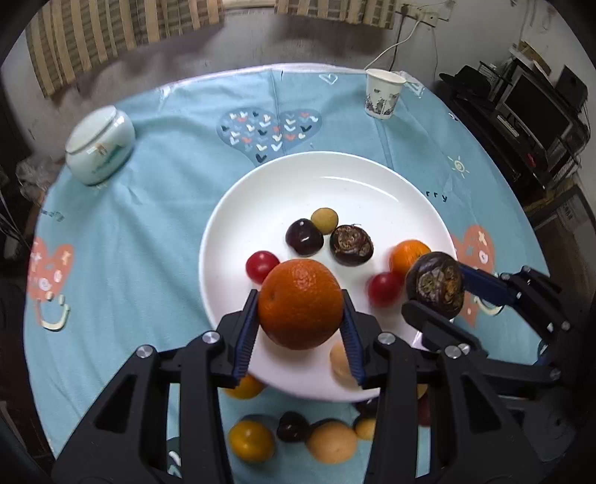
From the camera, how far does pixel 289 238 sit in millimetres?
209

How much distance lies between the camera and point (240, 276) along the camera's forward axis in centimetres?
20.7

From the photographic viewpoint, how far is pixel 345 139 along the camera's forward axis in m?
0.319

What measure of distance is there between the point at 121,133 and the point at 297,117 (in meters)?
0.288

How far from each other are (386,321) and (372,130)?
0.295 meters

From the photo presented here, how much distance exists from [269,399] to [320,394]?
2.12 inches

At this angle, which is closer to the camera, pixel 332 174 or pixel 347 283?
pixel 347 283

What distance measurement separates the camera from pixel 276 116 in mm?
334

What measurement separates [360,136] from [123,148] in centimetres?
37.6

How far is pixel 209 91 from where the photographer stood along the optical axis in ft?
1.210

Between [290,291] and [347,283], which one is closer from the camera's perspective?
[290,291]

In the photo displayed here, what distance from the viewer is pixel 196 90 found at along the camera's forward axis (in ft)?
1.218

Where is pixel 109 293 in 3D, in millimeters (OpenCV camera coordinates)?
(-214, 65, 188)

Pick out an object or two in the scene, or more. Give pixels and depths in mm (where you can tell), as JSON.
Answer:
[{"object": "white plate", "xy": [373, 179], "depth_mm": 256}, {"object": "lidded ceramic jar", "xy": [100, 145]}, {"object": "pale blue heart-printed cloth", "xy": [157, 231], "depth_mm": 226}, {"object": "paper cup", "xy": [383, 93], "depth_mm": 313}]

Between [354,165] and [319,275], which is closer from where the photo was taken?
[319,275]

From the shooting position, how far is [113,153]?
0.244m

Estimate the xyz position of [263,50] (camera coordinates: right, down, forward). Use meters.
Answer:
(-0.143, -0.770, 0.708)

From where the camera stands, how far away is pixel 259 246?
225mm
